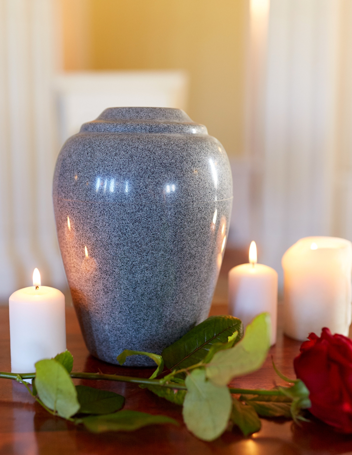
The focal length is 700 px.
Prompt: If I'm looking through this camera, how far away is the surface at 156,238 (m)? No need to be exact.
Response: 0.68 m

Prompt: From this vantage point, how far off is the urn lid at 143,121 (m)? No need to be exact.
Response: 0.70 m

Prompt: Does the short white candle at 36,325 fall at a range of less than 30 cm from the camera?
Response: no

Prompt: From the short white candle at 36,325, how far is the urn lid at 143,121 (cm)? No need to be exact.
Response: 23 cm

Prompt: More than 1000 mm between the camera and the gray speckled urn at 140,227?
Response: no

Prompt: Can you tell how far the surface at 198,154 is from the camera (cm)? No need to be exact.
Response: 69 cm

